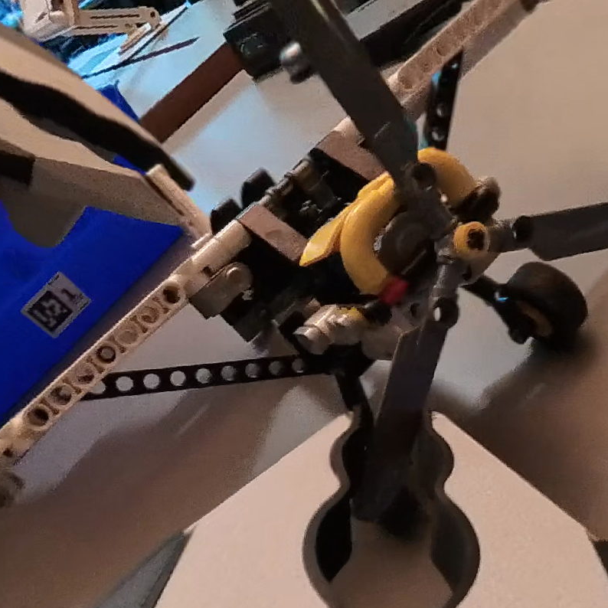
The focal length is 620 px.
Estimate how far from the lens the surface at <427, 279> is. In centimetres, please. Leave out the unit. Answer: 16.4
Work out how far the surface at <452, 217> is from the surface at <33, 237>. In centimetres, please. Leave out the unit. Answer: 24.8
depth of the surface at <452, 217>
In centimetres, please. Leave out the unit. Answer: 16.0
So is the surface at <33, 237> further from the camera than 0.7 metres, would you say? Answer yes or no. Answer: no
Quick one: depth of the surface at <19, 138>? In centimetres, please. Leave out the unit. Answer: 30.6
